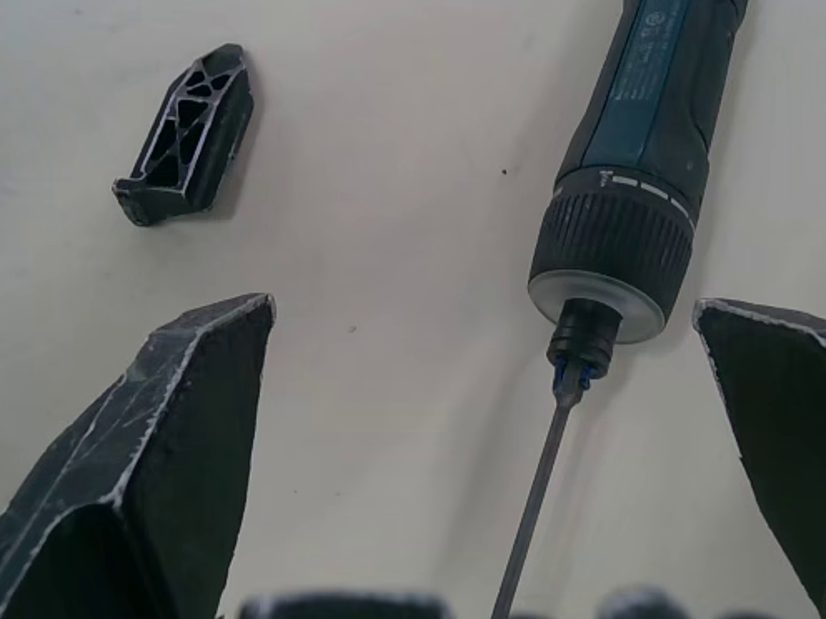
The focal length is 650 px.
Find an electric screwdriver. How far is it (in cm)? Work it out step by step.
Pixel: (615, 242)
Edges: (540, 234), (683, 272)
Size in pixels = sqrt((683 - 540)**2 + (272 - 234)**2) = 148 px
Physical size ~ 3.6 cm
Depth = focal length * physical size / size in pixels = 650 * 3.6 / 148 = 15.8 cm
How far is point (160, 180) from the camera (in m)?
0.196
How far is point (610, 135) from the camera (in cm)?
16.9
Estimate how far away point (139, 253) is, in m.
0.192
